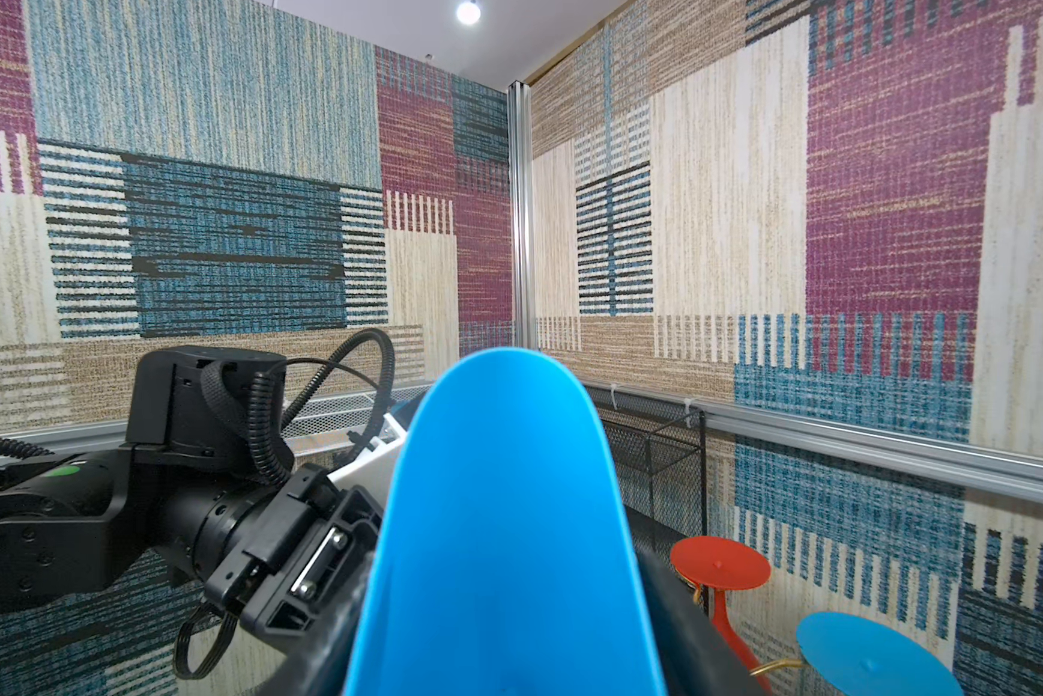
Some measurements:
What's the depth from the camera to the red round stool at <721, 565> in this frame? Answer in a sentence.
Seen from the camera, the red round stool at <721, 565> lies at a depth of 34.1 cm.
